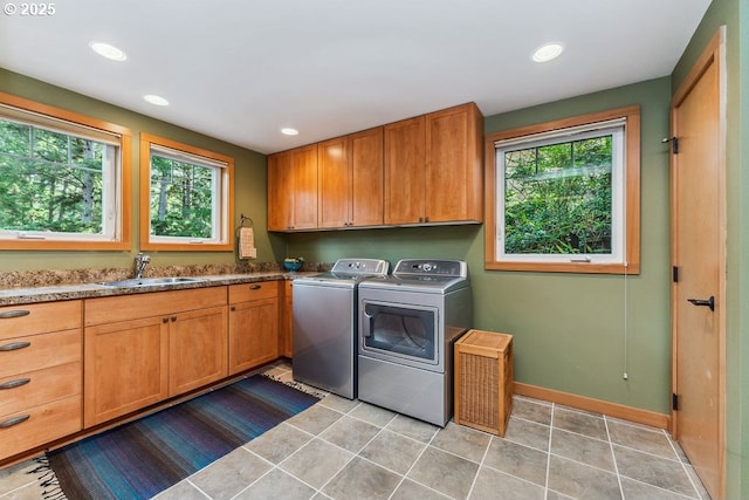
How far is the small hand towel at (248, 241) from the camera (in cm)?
342.7
